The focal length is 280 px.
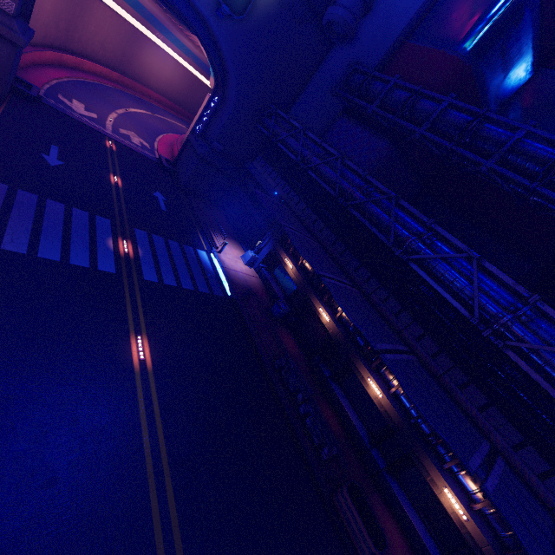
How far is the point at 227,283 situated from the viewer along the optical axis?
18.6 m

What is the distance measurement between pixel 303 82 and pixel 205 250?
703 inches

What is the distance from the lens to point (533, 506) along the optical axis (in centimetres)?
880

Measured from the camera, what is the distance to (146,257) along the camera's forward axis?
1536cm

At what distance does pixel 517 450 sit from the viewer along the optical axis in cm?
1056

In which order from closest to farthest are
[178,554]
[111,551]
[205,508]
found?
[111,551], [178,554], [205,508]

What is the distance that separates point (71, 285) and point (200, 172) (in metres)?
18.2

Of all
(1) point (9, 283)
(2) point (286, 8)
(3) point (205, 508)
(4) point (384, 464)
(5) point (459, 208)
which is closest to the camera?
(3) point (205, 508)

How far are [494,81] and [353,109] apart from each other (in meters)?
10.9

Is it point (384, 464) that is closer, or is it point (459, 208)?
point (384, 464)

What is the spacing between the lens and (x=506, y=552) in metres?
10.4

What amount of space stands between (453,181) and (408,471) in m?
23.8

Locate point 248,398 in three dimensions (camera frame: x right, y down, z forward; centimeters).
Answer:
(-132, 548, 1257)

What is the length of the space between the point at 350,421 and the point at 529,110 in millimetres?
28376

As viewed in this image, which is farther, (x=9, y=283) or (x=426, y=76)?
(x=426, y=76)

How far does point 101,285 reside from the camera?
12.0m

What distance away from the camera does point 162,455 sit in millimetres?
8617

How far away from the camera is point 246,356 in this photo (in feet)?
47.9

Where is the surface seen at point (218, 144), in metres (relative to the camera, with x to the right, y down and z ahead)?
(-5.44, -12.18, 25.39)

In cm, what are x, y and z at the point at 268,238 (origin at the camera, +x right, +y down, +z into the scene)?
(-74, -314, 2259)

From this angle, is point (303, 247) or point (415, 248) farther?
point (303, 247)

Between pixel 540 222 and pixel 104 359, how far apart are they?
2869 centimetres

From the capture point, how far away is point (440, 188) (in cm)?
2602
